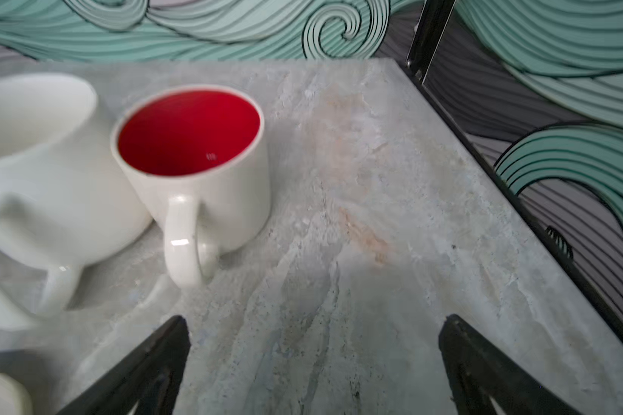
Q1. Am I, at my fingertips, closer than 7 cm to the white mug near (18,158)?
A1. no

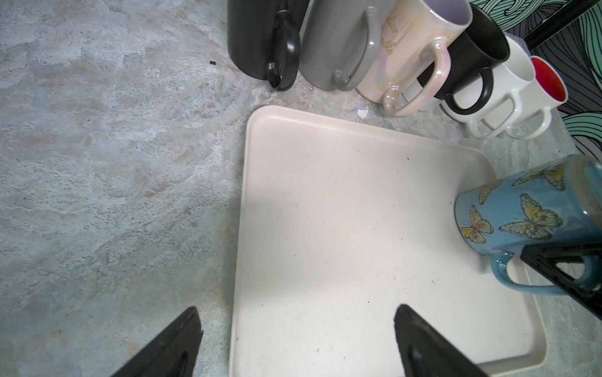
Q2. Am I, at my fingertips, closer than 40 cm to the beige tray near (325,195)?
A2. yes

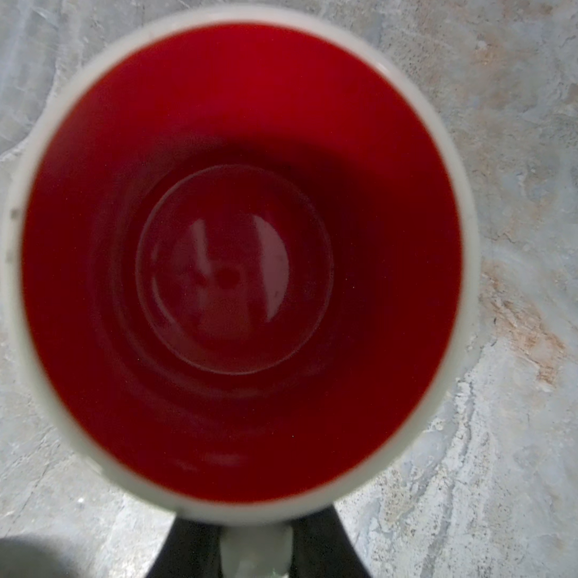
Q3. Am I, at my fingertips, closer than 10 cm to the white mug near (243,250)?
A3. yes

